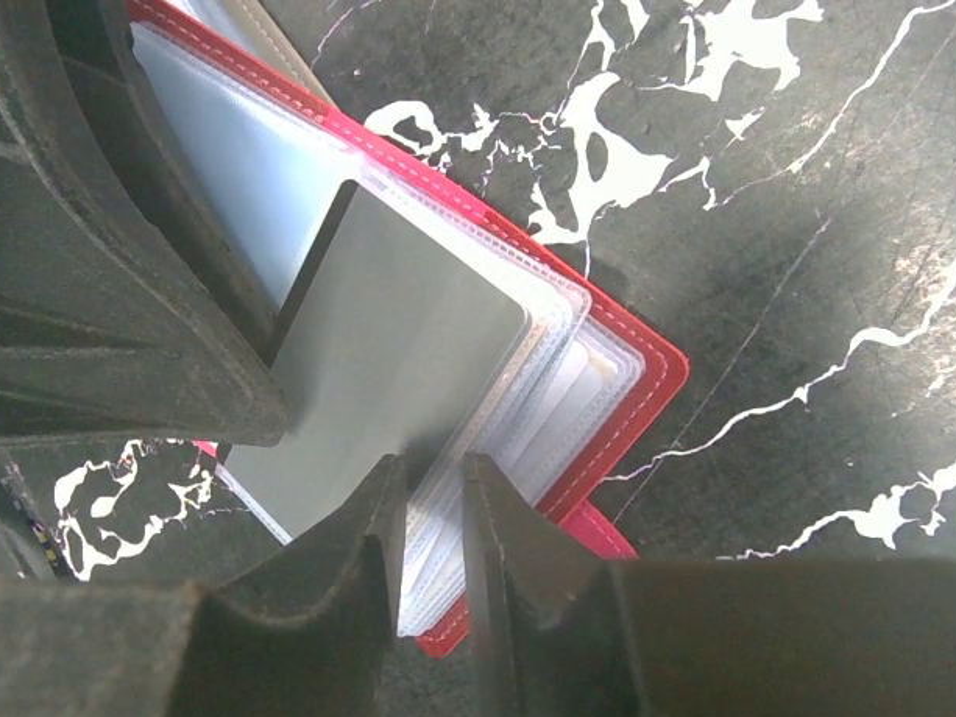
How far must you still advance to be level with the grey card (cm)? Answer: 2.0 centimetres
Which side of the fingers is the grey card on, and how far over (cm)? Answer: Left by 0.6 centimetres
